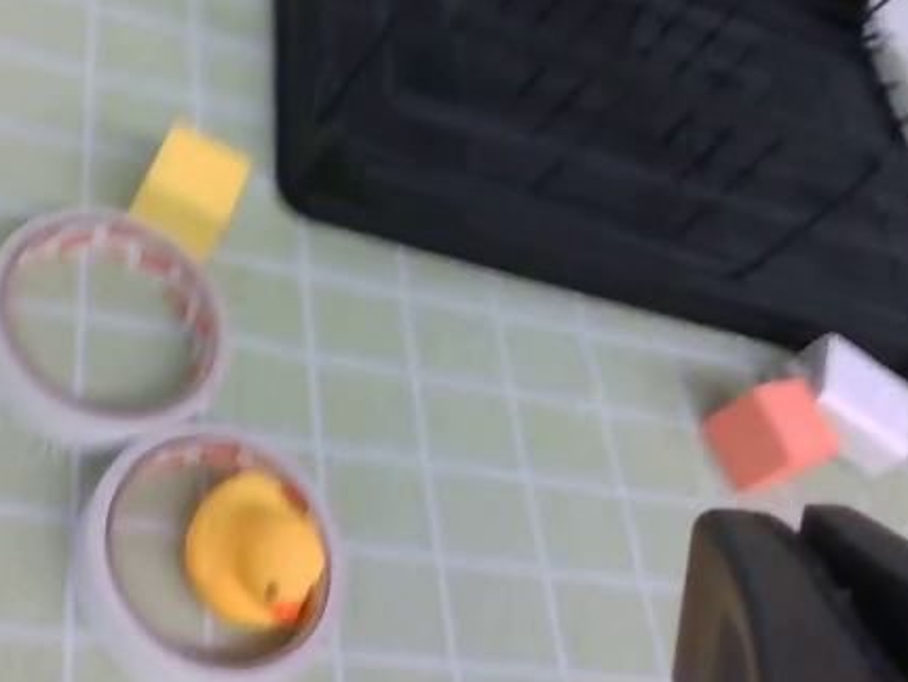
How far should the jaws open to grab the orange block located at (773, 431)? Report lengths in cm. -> 4.8
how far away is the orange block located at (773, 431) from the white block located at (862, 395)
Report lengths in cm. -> 7.6
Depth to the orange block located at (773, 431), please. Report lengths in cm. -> 55.6
